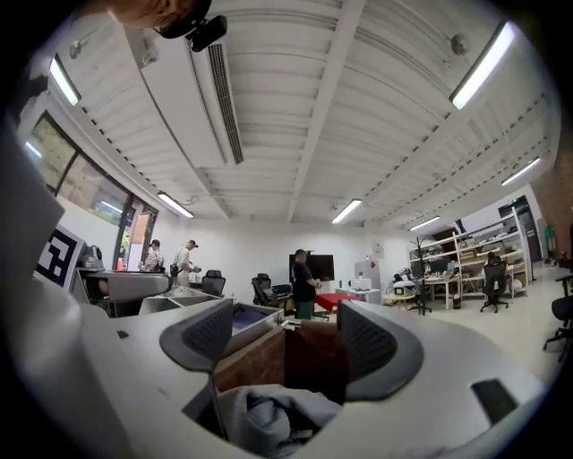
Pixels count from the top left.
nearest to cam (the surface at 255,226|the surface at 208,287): The surface at 208,287
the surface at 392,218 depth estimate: 3.76 metres
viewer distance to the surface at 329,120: 1.35 metres
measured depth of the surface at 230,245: 3.77 metres
